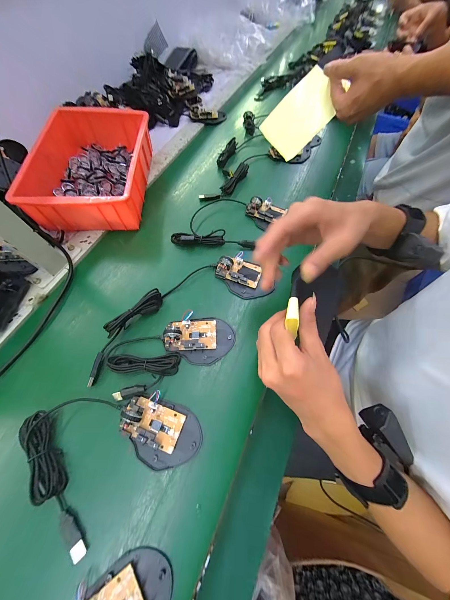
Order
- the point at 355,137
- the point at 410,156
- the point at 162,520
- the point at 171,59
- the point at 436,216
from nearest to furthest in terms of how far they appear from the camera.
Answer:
the point at 162,520 < the point at 436,216 < the point at 410,156 < the point at 355,137 < the point at 171,59

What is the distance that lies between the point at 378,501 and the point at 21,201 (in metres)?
0.632

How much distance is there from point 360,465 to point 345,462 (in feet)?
0.045

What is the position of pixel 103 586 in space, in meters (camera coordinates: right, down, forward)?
(-0.123, 0.292, 0.213)

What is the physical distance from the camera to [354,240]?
220 mm

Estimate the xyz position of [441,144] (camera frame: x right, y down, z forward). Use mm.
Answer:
(346, -248, 334)

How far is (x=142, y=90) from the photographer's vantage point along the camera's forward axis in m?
0.562

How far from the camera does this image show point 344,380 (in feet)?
1.329

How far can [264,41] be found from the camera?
0.815 metres

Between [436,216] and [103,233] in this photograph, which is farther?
[103,233]

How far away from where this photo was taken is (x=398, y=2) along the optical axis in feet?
3.232

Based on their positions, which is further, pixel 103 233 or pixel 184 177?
pixel 184 177

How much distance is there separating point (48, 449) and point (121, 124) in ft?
2.118

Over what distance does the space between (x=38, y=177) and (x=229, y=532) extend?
2.125 ft

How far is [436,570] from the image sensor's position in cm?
20.9

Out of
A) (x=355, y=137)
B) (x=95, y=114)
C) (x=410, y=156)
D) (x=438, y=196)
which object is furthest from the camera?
(x=355, y=137)

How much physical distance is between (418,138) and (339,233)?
372 mm

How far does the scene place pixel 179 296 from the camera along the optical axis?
0.368 meters

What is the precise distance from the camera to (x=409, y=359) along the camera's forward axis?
0.889ft

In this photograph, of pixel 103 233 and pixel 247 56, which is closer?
pixel 103 233

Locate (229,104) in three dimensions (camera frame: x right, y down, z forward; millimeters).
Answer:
(15, -608, 649)

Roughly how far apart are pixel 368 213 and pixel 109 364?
381 mm

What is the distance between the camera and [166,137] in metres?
0.612
